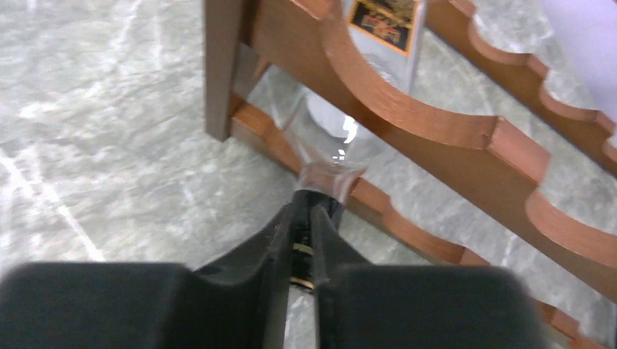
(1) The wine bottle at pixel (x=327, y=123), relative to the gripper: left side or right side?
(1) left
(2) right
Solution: 2
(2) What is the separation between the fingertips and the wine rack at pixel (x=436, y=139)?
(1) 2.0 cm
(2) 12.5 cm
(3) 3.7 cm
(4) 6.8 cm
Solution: 4
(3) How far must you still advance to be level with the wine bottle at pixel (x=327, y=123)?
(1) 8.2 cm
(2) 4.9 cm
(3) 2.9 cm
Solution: 2
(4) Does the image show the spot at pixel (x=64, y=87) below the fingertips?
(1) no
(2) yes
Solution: 1
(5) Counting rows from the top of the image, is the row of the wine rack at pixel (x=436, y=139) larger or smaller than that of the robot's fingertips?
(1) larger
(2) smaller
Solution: 2
